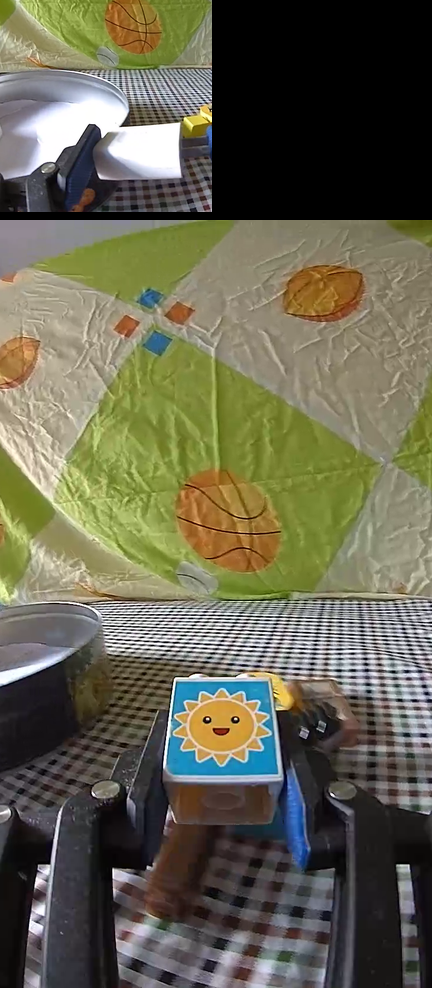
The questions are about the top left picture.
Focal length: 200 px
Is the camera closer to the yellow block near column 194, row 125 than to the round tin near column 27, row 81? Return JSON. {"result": true}
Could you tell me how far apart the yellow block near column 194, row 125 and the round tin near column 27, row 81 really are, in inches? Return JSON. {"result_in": 11.5}
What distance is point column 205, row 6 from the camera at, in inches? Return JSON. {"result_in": 18.5}
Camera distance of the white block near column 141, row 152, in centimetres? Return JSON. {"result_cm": 10.0}
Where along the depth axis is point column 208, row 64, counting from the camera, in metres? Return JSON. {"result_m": 0.560}
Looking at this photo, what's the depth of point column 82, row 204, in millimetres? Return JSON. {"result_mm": 159}
